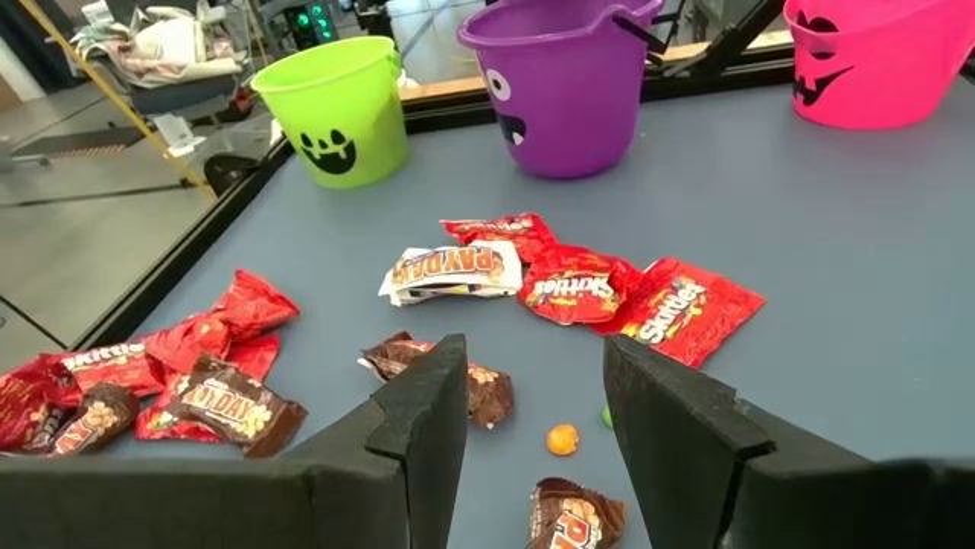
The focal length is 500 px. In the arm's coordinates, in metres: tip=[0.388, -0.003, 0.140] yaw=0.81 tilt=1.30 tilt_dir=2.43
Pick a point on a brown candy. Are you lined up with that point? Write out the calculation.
Brown candy: pixel (576, 517)
Spot straight below the gripper: below the image
Offset right in the image: about 0.003 m
Offset up in the image: about 0.028 m
Image right, in the arm's axes = (cos(yaw), sin(yaw)) = (cos(0.81), sin(0.81)) = (0.689, 0.724)
Image up, in the arm's axes = (-sin(yaw), cos(yaw)) = (-0.724, 0.689)
Move = offset right * image right + offset up * image up = 0.003 * (0.689, 0.724) + 0.028 * (-0.724, 0.689) = (-0.018, 0.021) m
New position = tip + move = (0.388, -0.003) + (-0.018, 0.021) = (0.370, 0.018) m
Length of the move = sqrt((-0.018)^2 + 0.021^2) = 0.028 m
Lined up (within 0.02 m)? 0.028 >= 0.02, so no
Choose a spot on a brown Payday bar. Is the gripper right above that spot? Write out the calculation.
Brown Payday bar: pixel (221, 398)
Spot straight below the gripper: below the image
Offset right in the image: about -0.195 m
Offset up in the image: about 0.117 m
Image right, in the arm's axes = (cos(yaw), sin(yaw)) = (cos(0.81), sin(0.81)) = (0.689, 0.724)
Image up, in the arm's axes = (-sin(yaw), cos(yaw)) = (-0.724, 0.689)
Move = offset right * image right + offset up * image up = -0.195 * (0.689, 0.724) + 0.117 * (-0.724, 0.689) = (-0.219, -0.061) m
New position = tip + move = (0.388, -0.003) + (-0.219, -0.061) = (0.169, -0.064) m
Length of the move = sqrt((-0.219)^2 + (-0.061)^2) = 0.227 m
Lined up (within 0.02 m)? 0.227 >= 0.02, so no
